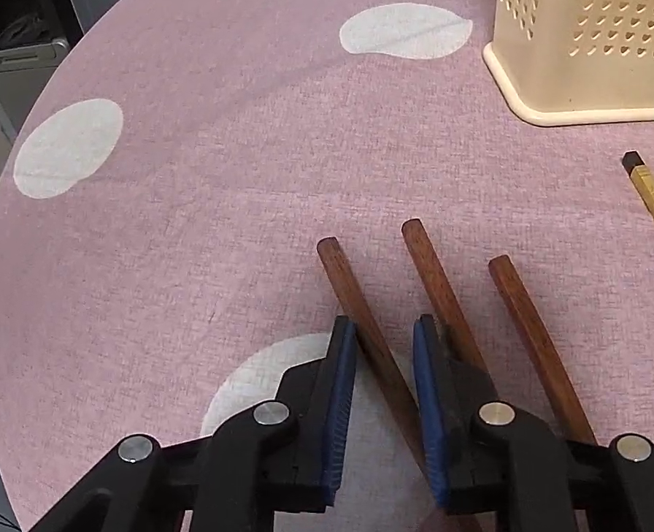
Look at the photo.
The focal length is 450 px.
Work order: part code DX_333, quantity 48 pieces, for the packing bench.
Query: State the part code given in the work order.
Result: DX_333
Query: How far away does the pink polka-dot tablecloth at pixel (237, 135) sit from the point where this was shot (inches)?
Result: 7.2
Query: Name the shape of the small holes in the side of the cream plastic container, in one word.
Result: Hearts
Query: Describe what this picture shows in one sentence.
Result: A black gripper with blue-lined jaws reaches over three brown wooden sticks lying on a pink cloth with white spots, with part of a cream perforated container at the top right.
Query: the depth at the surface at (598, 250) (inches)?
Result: 5.3
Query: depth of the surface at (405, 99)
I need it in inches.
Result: 7.2
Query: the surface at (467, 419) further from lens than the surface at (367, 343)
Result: no
